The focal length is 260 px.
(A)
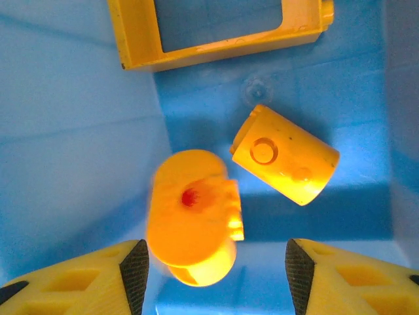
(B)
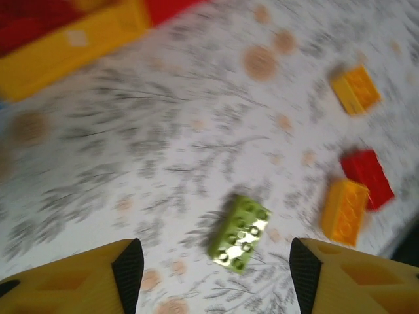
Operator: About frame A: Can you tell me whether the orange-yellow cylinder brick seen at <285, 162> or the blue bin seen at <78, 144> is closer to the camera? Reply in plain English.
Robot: Of the orange-yellow cylinder brick seen at <285, 162> and the blue bin seen at <78, 144>, the camera is closer to the blue bin.
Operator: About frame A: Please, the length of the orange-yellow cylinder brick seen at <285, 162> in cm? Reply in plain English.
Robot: The estimated length of the orange-yellow cylinder brick seen at <285, 162> is 4.9 centimetres.
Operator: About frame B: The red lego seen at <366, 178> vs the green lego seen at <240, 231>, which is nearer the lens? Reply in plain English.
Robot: When the red lego seen at <366, 178> and the green lego seen at <240, 231> are compared by distance to the camera, the closer is the green lego.
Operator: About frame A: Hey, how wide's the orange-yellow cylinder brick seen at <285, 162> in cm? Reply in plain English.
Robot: The physical width of the orange-yellow cylinder brick seen at <285, 162> comes out to 3.2 centimetres.
